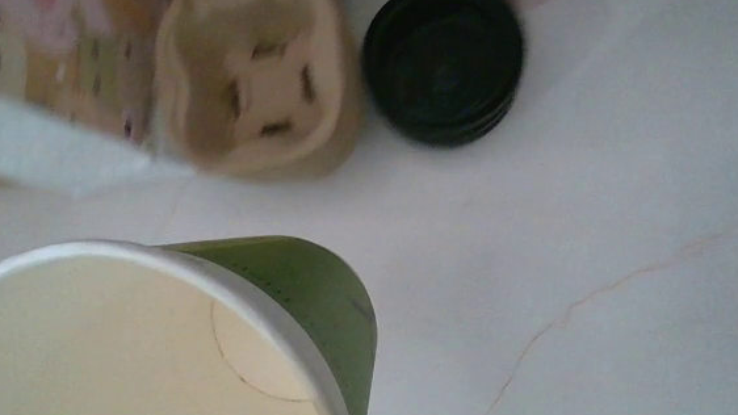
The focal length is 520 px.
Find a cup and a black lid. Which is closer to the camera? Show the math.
Cup: at (105, 376), depth: about 13.6 cm
Black lid: at (444, 46), depth: about 31.0 cm
Depths: 13.6 < 31.0
Answer: cup
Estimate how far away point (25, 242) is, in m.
0.424
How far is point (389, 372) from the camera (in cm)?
35.1
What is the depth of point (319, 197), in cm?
36.1
